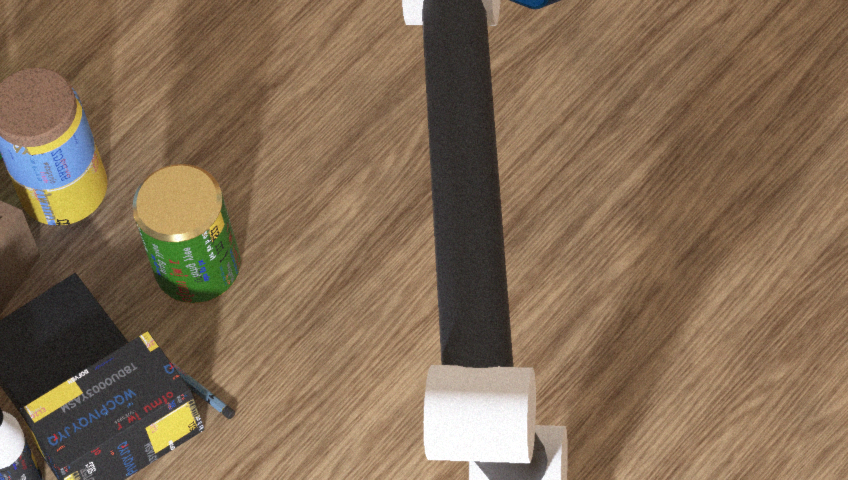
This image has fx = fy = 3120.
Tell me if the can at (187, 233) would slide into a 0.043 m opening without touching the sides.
no
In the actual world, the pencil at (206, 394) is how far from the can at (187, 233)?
roughly 0.14 m
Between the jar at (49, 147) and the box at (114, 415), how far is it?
roughly 0.24 m
